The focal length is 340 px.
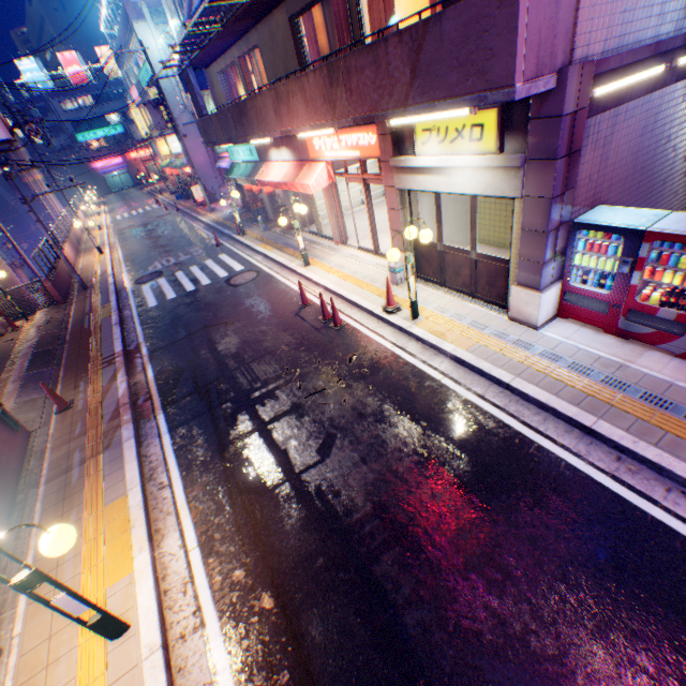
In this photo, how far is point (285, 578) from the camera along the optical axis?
4.54m

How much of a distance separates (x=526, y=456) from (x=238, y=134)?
1461 centimetres

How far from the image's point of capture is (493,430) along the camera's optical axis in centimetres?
570

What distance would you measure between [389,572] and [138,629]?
317 centimetres

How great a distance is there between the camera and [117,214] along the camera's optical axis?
38406 millimetres

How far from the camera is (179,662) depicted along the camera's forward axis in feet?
13.2

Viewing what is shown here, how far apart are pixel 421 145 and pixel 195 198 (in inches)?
999

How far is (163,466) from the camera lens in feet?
21.6

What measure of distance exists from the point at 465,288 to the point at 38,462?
10273 millimetres

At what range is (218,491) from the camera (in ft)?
19.2

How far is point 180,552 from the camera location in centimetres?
512

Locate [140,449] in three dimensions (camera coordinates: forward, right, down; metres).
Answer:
(7.05, -4.16, 2.19)

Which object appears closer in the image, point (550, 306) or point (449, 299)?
point (550, 306)

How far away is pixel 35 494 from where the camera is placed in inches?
252

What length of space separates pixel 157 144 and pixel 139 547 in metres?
43.9

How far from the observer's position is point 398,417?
634 cm

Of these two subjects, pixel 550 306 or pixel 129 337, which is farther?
pixel 129 337

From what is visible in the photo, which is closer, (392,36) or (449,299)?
(392,36)

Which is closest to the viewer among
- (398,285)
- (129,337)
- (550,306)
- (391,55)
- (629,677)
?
(629,677)

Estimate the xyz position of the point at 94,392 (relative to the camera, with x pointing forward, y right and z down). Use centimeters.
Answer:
(884, -640, 129)

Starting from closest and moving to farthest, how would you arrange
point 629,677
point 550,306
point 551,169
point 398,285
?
point 629,677 < point 551,169 < point 550,306 < point 398,285

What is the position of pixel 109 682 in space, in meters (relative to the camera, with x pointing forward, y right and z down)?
(3.86, -2.62, 3.82)

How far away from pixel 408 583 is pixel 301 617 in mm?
1361
